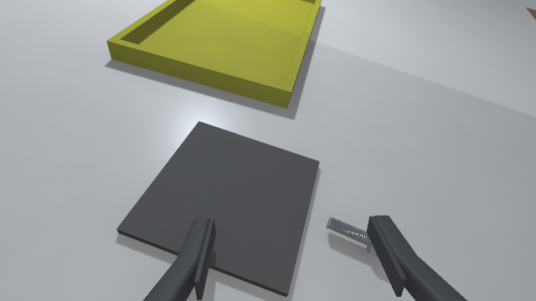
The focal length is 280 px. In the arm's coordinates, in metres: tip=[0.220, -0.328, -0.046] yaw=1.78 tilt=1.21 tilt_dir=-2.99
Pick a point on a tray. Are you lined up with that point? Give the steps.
Tray: at (225, 43)
Spot straight below the gripper: (284, 239)
Offset right in the image ≈ -0.055 m
Offset up in the image ≈ 0.228 m
Image right, in the arm's axes = (cos(yaw), sin(yaw)) = (cos(1.78), sin(1.78)) = (-0.208, 0.978)
Image up, in the arm's axes = (-sin(yaw), cos(yaw)) = (-0.978, -0.208)
Move = offset right · image right + offset up · image up = -0.055 · (-0.208, 0.978) + 0.228 · (-0.978, -0.208) = (-0.212, -0.101) m
New position = tip + move = (0.220, -0.328) + (-0.212, -0.101) = (0.008, -0.429) m
Length of the move = √((-0.212)² + (-0.101)²) = 0.235 m
Lined up (within 0.02 m)? 0.235 ≥ 0.02, so no
